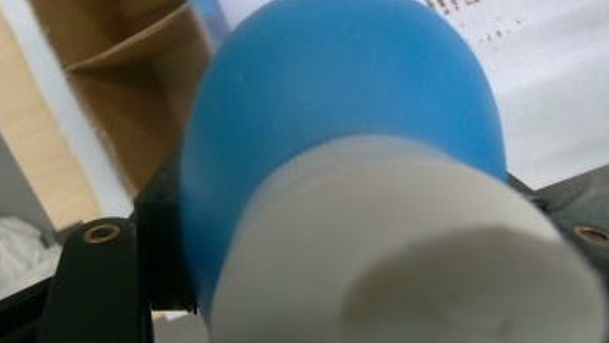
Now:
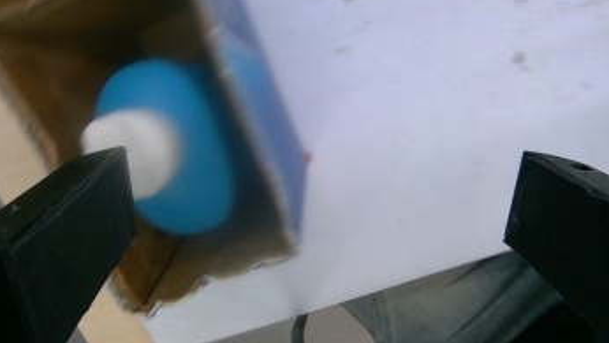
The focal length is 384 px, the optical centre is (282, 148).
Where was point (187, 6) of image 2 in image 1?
[191, 41]
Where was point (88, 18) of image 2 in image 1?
[129, 58]
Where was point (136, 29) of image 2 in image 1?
[153, 59]
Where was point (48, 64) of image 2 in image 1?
[104, 90]
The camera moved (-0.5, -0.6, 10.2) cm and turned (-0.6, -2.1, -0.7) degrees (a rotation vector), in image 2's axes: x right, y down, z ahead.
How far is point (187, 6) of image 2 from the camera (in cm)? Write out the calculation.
In image 1: (191, 41)
Lens distortion: small
Without the rotation = (191, 41) rotated by (0.6, 2.1, 0.7) degrees = (207, 37)
Disparity in y = 37 - 6 = 31 px
Pixels from centre = 37 - 148 = -111 px
Depth = (focal length · move down - pixels from centre · move ahead) / disparity = (384 · (-0.6) - (-111) · 10.2) / 31 = (-230.4 - (-1132.2)) / 31 = 901.8 / 31 = 29.1 cm
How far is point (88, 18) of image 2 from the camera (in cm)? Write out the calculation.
In image 1: (129, 58)
Lens distortion: small
Without the rotation = (129, 58) rotated by (0.6, 2.1, 0.7) degrees = (146, 53)
Disparity in x = 146 - 88 = 58 px
Pixels from centre = 146 - 282 = -136 px
Depth = (focal length · move right - pixels from centre · move ahead) / disparity = (384 · (-0.5) - (-136) · 10.2) / 58 = (-192 - (-1387.2)) / 58 = 1195.2 / 58 = 20.6 cm
